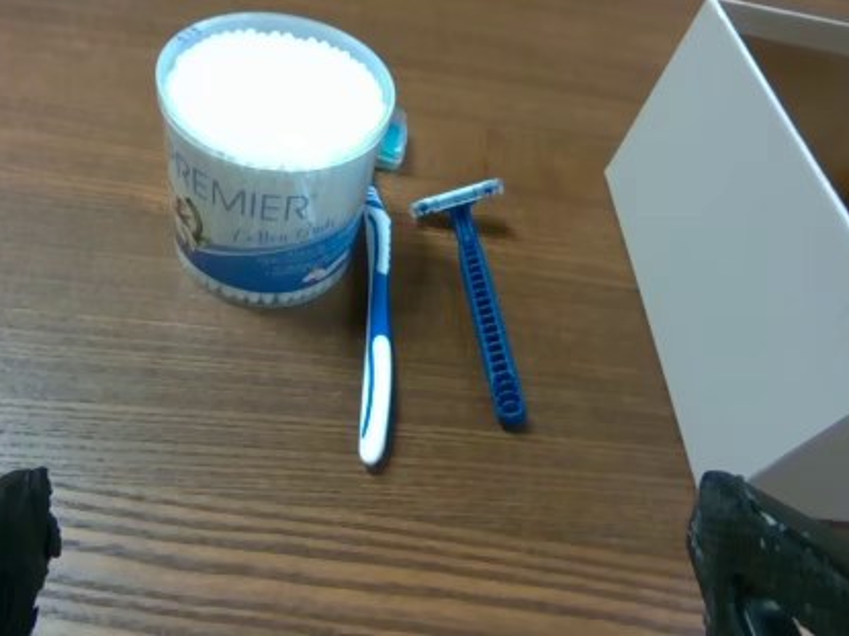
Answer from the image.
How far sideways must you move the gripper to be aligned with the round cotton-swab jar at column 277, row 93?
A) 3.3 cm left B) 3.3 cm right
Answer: A)
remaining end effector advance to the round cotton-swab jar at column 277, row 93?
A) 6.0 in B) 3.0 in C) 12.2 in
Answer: A)
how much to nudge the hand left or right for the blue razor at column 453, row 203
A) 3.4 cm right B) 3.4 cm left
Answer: A)
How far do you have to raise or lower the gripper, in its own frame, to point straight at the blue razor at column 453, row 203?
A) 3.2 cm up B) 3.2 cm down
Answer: B)
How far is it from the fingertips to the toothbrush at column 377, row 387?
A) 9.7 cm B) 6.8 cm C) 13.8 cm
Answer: C)
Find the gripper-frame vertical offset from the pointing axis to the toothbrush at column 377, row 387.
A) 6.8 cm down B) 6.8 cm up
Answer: A)
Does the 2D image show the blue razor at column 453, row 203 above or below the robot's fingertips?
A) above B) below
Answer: A)
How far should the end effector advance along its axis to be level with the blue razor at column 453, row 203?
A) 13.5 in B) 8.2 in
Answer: B)
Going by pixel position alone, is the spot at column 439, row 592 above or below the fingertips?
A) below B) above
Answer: A)
